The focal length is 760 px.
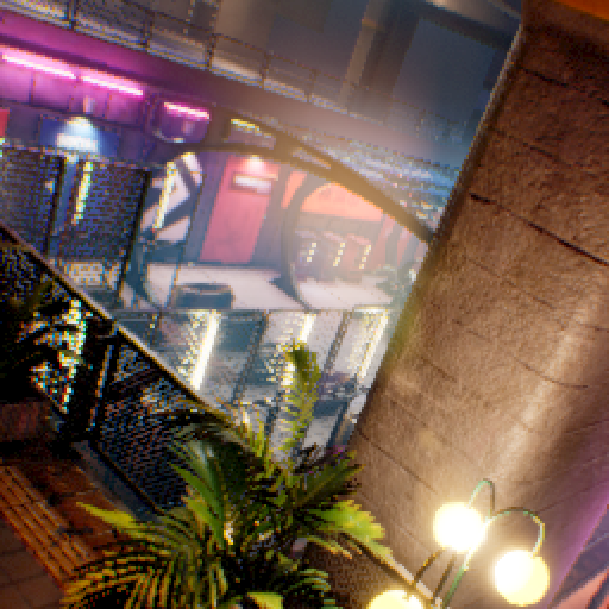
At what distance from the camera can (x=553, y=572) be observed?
6824 millimetres

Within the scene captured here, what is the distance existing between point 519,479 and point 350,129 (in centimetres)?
3040

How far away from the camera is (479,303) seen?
16.5 ft

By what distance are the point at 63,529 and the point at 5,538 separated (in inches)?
15.6

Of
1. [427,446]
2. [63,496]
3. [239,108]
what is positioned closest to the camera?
[427,446]

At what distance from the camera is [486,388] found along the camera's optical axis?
498cm

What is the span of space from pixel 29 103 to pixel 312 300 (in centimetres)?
1288

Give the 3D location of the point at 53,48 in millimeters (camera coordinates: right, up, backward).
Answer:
(-6951, 7100, -24739)

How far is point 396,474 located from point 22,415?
3.17m

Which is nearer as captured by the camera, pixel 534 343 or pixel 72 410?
pixel 534 343

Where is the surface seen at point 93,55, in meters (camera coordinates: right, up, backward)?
(-6.05, 7.21, -25.59)

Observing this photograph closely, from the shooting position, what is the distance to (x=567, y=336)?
460 cm

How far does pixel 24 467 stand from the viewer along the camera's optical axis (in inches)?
256

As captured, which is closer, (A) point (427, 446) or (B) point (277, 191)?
(A) point (427, 446)

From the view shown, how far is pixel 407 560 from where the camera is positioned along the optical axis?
542cm

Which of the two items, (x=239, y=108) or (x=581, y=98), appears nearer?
(x=581, y=98)

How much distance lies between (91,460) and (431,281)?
36.6 feet

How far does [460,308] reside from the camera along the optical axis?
5.13 metres

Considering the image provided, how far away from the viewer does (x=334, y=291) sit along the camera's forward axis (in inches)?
1388

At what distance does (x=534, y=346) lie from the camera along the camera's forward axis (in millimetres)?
4737

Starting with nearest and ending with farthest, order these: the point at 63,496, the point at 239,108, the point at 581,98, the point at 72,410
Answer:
the point at 581,98 < the point at 63,496 < the point at 72,410 < the point at 239,108

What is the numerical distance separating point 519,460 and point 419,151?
34.3m

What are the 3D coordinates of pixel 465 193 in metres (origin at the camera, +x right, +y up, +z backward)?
(1.10, 0.71, -5.12)
